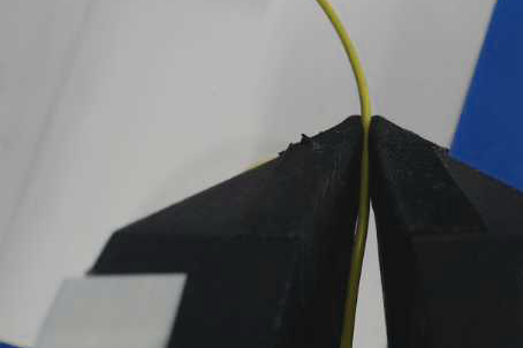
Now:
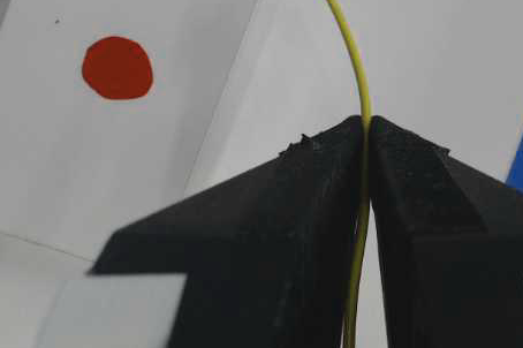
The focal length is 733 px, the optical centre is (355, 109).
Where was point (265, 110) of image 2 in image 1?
out of view
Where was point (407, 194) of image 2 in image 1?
on the gripper
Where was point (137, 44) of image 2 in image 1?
out of view
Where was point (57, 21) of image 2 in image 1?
out of view
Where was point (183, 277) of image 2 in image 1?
on the gripper
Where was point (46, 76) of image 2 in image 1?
out of view
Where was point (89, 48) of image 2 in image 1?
out of view
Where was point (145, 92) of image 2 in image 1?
out of view
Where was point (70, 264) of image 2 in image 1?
out of view
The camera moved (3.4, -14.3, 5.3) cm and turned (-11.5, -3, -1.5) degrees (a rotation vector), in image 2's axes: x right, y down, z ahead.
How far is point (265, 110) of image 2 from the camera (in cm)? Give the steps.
In image 1: out of view, so can't triangulate
Depth ≈ 20.4 cm
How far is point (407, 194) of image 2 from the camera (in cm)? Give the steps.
In image 1: it moves with the camera, so can't triangulate
Depth ≈ 10.0 cm
